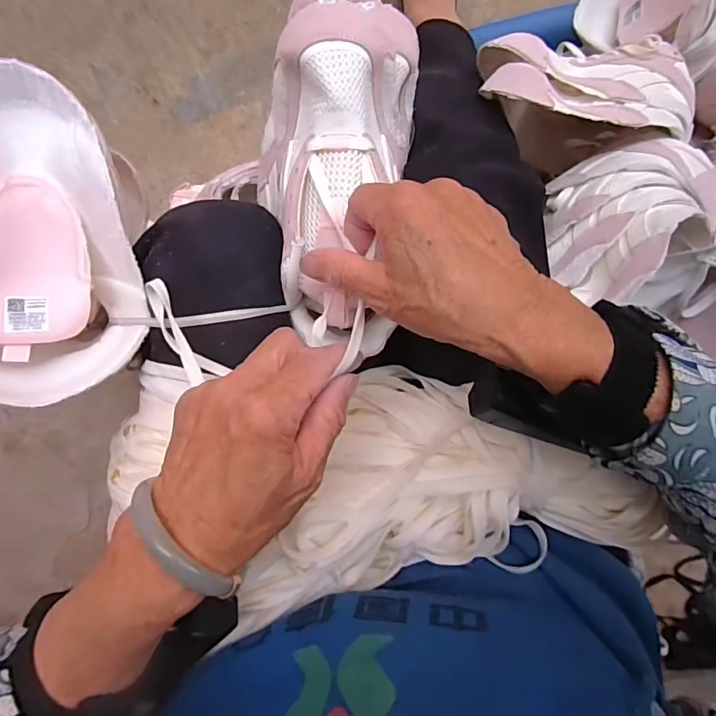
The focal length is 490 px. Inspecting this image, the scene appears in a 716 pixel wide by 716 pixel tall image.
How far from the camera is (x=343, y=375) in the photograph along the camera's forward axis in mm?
261

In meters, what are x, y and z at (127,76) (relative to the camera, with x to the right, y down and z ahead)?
(-0.338, -0.418, 0.648)

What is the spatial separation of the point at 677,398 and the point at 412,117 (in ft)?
0.99

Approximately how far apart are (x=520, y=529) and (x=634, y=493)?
8.4 cm

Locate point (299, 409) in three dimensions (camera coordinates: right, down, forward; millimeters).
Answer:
(-28, 21, 234)

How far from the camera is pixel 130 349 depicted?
1.119 ft

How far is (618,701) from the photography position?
24.6cm

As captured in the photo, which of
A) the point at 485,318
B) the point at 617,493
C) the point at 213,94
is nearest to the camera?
the point at 485,318

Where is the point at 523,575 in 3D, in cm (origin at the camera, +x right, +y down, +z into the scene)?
(10.8, 13.5, 34.6)

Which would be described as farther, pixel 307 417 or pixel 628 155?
pixel 628 155

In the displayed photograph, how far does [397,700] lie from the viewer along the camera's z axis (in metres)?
0.24

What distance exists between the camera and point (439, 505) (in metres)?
0.32

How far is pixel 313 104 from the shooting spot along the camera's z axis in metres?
0.29

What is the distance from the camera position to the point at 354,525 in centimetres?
31.8

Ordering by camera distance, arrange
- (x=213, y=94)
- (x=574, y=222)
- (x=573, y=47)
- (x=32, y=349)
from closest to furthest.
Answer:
(x=32, y=349) → (x=574, y=222) → (x=573, y=47) → (x=213, y=94)

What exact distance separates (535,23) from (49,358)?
0.62 metres

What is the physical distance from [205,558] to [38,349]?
0.756 ft

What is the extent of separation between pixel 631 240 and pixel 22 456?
2.861 feet

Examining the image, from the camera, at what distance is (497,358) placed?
217mm

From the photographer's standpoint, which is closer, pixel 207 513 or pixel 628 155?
pixel 207 513

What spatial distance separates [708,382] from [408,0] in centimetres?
58.4

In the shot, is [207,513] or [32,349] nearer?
[207,513]

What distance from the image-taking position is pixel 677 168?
397 mm
